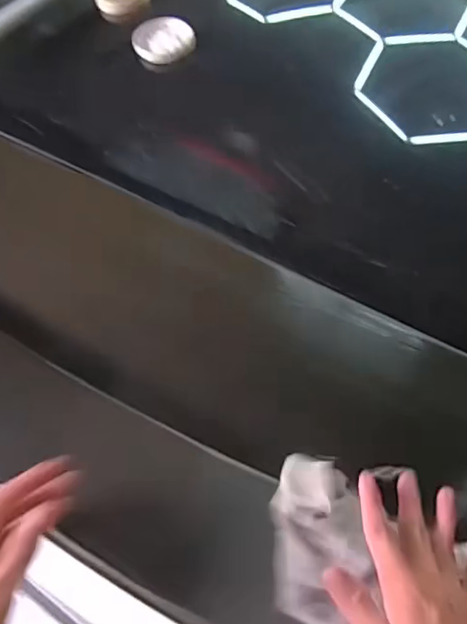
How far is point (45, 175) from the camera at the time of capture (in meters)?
0.666

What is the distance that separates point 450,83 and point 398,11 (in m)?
0.400

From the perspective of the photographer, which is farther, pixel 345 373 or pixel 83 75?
pixel 83 75

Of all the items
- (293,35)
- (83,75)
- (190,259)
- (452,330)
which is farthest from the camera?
(293,35)

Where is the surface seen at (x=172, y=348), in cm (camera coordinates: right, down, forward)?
(-8.3, 4.9, 76.9)

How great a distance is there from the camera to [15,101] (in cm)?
93.2

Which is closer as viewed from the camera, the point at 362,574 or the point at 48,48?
the point at 362,574

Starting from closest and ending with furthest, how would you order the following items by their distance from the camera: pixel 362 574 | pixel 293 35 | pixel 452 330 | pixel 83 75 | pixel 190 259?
pixel 362 574, pixel 452 330, pixel 190 259, pixel 83 75, pixel 293 35

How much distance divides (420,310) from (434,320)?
19mm

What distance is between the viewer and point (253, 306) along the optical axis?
0.790 meters

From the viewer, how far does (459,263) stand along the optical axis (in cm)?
70.3

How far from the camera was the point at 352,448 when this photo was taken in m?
0.759

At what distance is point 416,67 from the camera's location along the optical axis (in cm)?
188.1

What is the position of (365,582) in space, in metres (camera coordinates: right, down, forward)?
(0.095, 0.194, 0.421)

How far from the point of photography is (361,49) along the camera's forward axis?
1.946 m

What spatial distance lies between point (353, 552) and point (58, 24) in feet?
3.347

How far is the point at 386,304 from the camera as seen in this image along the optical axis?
69.3 centimetres

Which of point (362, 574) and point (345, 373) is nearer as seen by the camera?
point (362, 574)

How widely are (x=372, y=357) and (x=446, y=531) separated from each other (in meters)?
0.332

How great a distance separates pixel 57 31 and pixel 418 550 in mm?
1025

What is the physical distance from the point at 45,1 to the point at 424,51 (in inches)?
52.07

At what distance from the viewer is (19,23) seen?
1.024 meters

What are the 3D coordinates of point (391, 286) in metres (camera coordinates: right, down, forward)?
(0.199, -0.033, 0.706)
